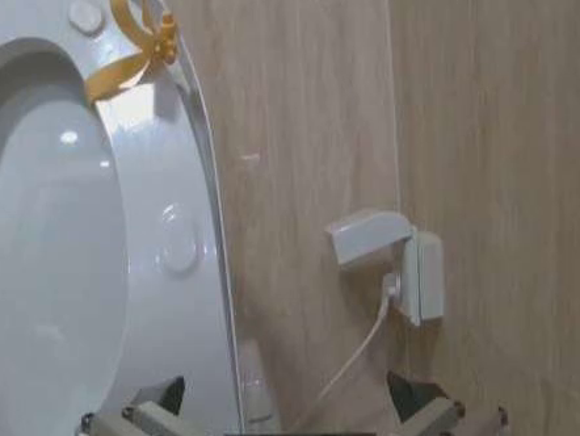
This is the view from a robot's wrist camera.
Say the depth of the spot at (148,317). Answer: 35.0cm.
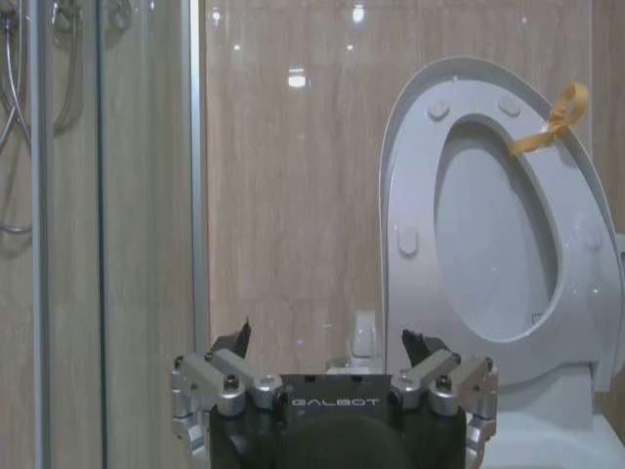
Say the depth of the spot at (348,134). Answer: 86.5cm.
